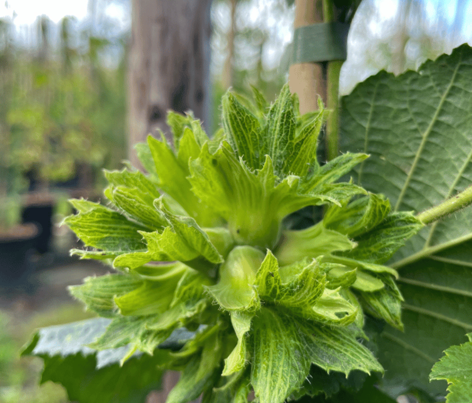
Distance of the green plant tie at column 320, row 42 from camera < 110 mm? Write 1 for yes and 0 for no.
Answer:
0
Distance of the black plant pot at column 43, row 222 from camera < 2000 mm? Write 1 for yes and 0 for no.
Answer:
0
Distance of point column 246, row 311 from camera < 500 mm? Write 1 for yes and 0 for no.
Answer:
1
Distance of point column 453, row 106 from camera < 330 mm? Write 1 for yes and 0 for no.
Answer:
1
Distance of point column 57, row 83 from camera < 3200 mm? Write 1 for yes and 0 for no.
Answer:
1
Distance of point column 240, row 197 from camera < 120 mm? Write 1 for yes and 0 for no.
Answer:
0
